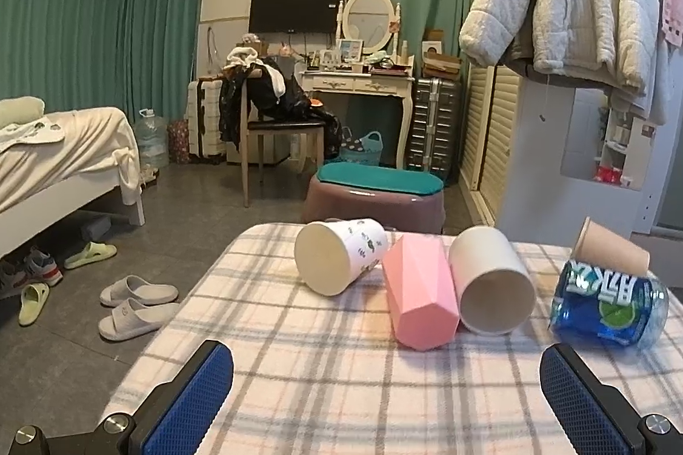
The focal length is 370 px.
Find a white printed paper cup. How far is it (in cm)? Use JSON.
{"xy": [339, 254], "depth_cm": 33.6}
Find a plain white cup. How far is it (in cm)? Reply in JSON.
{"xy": [491, 288], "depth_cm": 30.3}
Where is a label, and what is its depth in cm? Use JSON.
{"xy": [609, 306], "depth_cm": 28.1}
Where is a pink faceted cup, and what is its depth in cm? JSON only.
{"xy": [419, 297], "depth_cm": 28.3}
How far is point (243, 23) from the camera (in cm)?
244.9
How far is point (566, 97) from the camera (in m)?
1.110
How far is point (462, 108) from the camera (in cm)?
232.5
